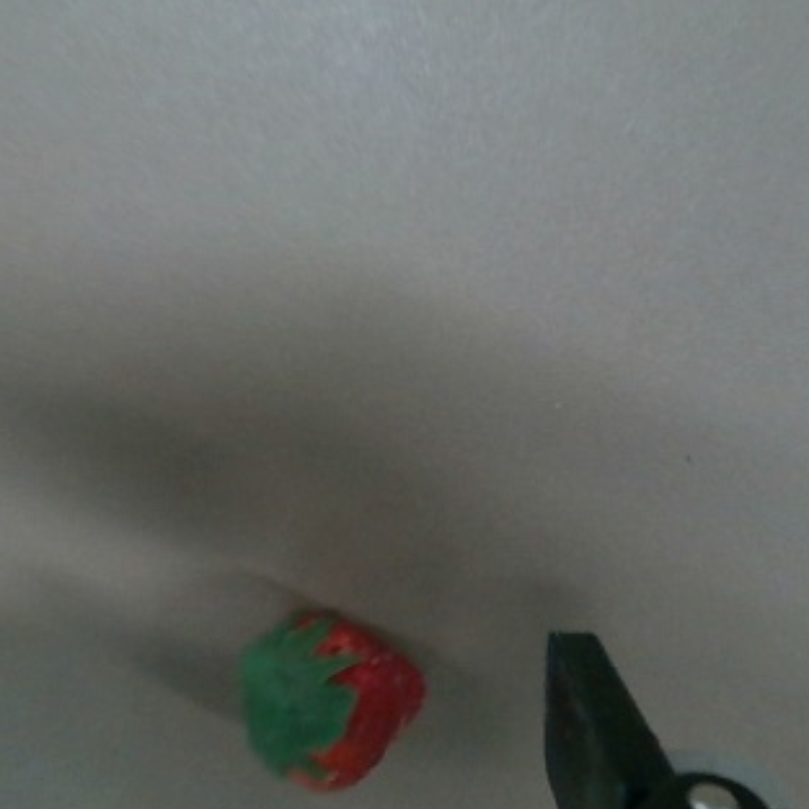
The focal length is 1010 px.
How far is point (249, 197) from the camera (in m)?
0.191
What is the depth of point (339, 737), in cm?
18.2
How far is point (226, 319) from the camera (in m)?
0.194
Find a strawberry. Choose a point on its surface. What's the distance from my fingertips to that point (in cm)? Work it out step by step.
Where the fingertips would meet: pixel (252, 653), depth: about 16.4 cm
Strawberry: pixel (334, 691), depth: about 18.5 cm
Forward = object depth - fingertip depth = 18.5 - 16.4 = 2.1 cm
Right of the fingertips: about 1.4 cm
Down from the fingertips: about 1.5 cm
Straight-line distance = sqrt(forward^2 + right^2 + down^2) = sqrt(2.1^2 + 1.4^2 + 1.5^2) = 2.9 cm
